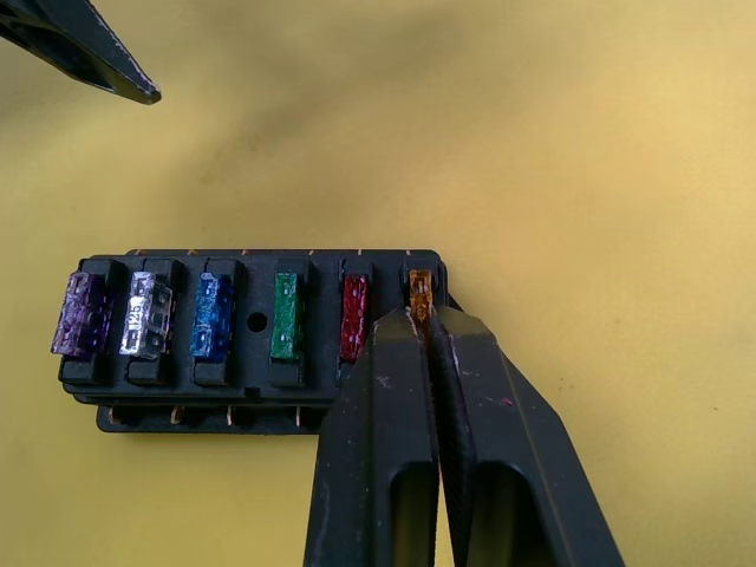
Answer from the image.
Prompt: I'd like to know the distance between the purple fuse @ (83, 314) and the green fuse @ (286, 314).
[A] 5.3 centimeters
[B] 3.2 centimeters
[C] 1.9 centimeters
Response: A

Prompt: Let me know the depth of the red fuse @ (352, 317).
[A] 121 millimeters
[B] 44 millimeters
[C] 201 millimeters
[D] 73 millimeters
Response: A

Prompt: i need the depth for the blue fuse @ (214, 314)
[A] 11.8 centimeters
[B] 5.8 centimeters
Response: A

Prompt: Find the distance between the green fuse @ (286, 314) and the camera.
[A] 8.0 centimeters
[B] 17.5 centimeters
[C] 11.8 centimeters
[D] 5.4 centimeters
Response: C

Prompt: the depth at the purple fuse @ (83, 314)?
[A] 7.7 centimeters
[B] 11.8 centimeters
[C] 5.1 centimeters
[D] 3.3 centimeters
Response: B

